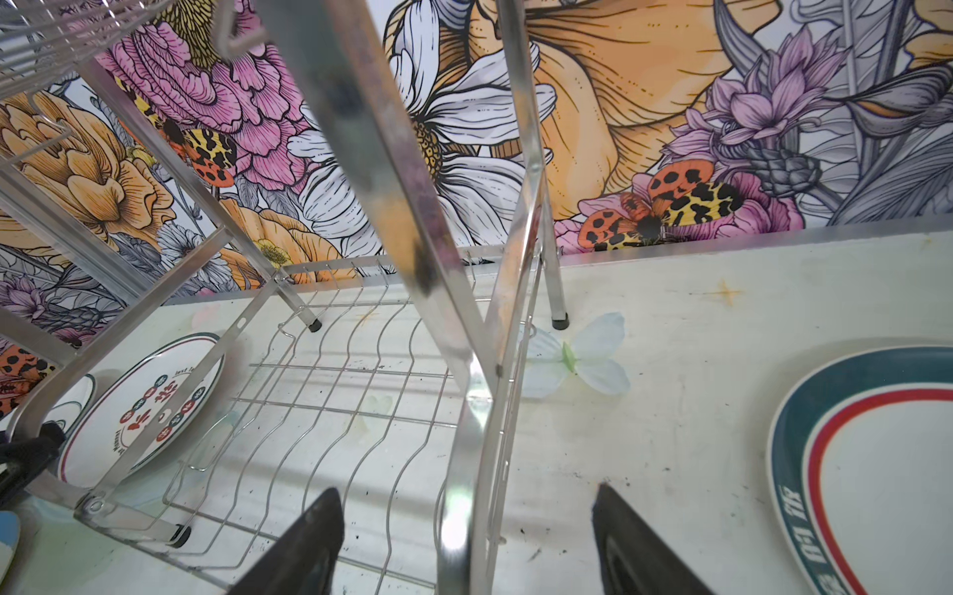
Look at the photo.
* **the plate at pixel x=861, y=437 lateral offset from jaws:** 23.3 cm to the right
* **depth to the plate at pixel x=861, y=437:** 19.7 cm
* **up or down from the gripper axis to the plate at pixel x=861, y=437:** down
